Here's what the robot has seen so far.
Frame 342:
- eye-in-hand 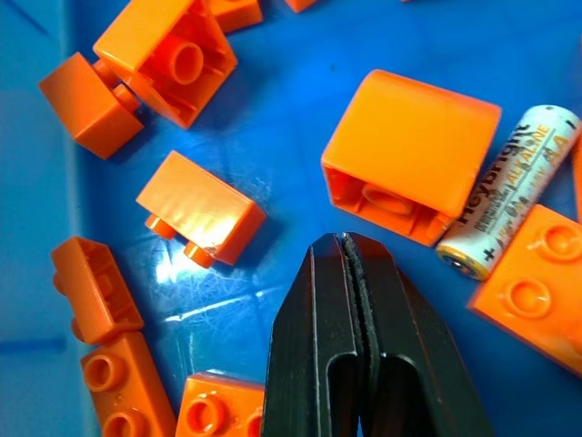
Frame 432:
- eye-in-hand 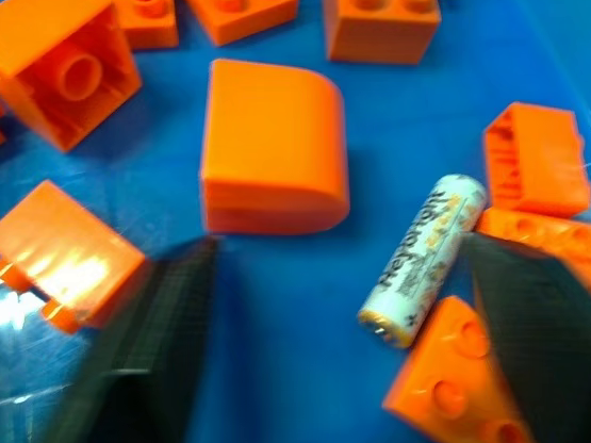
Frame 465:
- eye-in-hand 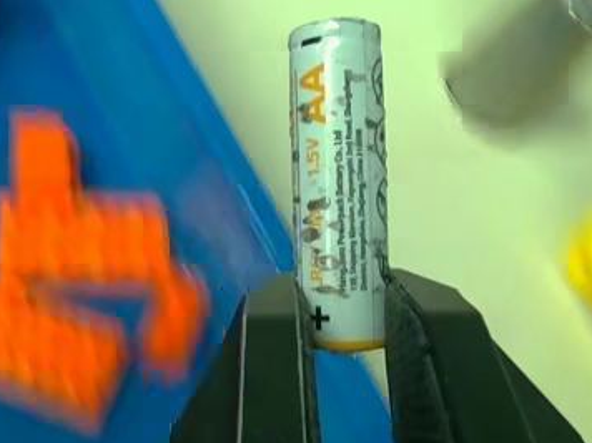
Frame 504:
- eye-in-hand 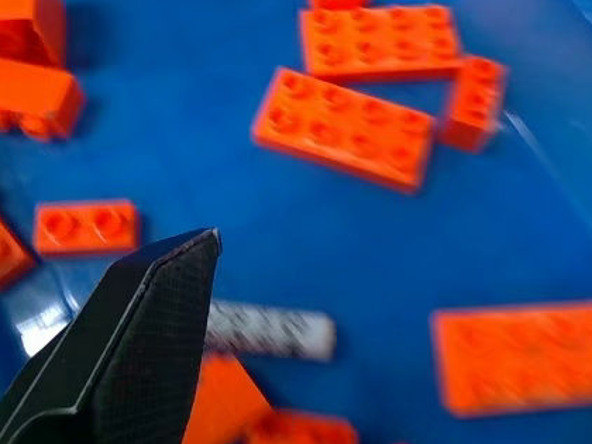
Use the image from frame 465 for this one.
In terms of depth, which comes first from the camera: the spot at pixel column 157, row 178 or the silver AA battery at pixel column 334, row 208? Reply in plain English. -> The silver AA battery at pixel column 334, row 208 sits closer.
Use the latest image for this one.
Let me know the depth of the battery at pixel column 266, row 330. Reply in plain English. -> Roughly 17.2 cm.
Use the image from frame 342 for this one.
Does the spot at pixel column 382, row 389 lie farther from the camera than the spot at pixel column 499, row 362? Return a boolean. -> False
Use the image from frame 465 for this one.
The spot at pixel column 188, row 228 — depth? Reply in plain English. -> Somewhere near 23.9 cm.
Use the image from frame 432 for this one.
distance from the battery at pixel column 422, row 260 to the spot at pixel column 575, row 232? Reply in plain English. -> 4.6 cm or so.
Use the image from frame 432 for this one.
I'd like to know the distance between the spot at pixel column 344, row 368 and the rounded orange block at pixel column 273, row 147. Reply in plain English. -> Close to 5.4 cm.
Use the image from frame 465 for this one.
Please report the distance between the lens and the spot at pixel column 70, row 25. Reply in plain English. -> It's 26.5 cm away.
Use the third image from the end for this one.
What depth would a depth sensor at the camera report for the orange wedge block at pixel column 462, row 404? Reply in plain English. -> The camera is 9.3 cm from the orange wedge block at pixel column 462, row 404.
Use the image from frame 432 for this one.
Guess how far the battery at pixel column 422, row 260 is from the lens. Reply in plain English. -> Maybe 10.4 cm.
